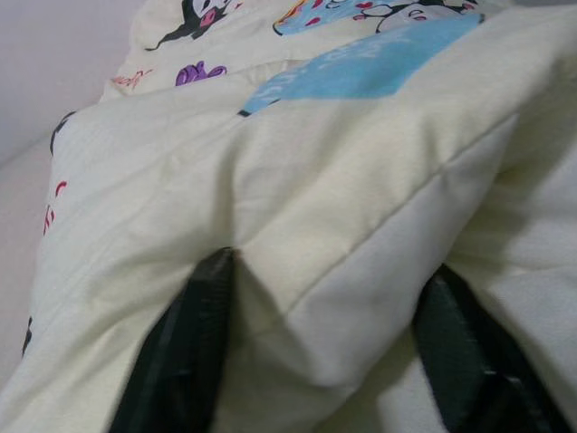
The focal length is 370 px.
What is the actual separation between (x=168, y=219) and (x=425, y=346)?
0.261 feet

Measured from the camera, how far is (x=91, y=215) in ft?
0.576

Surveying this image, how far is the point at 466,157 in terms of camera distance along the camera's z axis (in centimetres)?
8.8

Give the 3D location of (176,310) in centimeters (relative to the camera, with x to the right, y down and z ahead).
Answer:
(-2.5, 2.1, 8.1)

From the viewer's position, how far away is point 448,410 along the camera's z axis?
80 millimetres

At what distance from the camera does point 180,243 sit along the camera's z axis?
0.363ft

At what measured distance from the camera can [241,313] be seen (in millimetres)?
96

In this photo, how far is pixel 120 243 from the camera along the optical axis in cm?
11.6

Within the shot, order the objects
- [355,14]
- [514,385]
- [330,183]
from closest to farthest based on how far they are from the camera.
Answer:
[514,385]
[330,183]
[355,14]

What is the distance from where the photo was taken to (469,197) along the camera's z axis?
0.091 meters

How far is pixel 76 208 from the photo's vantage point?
0.614 feet

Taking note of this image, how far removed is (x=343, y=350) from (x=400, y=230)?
3.2cm

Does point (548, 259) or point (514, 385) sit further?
point (548, 259)

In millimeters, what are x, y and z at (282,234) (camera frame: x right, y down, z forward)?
(-2, 5, 102)

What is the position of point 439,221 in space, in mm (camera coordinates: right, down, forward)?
(36, 1, 88)

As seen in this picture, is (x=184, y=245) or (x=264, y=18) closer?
(x=184, y=245)

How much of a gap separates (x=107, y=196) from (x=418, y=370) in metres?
0.153

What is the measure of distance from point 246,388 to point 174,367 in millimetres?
28

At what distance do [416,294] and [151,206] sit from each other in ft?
0.278

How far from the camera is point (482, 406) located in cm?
7.3

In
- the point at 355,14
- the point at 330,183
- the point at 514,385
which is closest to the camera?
the point at 514,385

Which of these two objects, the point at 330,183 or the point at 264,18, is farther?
the point at 264,18

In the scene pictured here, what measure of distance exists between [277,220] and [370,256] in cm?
3.1
